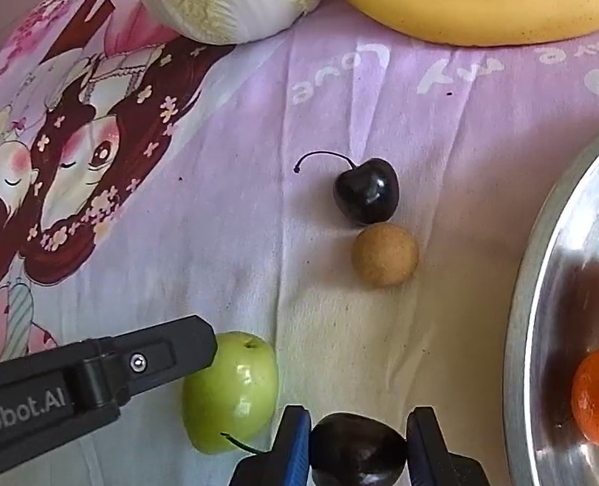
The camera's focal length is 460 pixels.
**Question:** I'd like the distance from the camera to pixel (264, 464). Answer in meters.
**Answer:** 0.093 m

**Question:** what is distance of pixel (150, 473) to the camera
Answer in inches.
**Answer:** 7.7 in

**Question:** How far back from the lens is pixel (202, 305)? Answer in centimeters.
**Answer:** 21.5 cm

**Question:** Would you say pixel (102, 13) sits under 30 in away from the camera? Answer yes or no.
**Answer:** yes

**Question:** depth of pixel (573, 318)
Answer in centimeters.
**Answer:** 14.1 cm

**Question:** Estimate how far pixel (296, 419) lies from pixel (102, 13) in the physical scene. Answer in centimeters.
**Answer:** 43.8 cm

